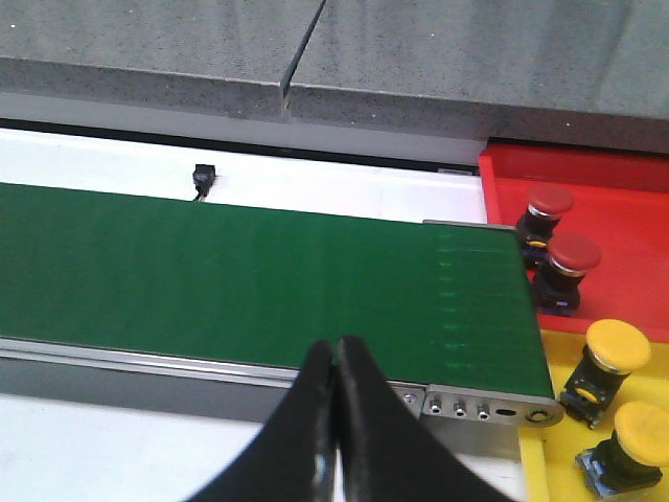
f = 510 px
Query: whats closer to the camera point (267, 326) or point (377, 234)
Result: Should be point (267, 326).
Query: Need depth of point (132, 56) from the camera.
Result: Roughly 0.569 m from the viewpoint.
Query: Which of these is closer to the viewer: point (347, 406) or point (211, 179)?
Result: The closer one is point (347, 406).
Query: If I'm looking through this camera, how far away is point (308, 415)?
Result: Estimated at 0.081 m.
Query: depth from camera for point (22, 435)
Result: Somewhere near 0.356 m.
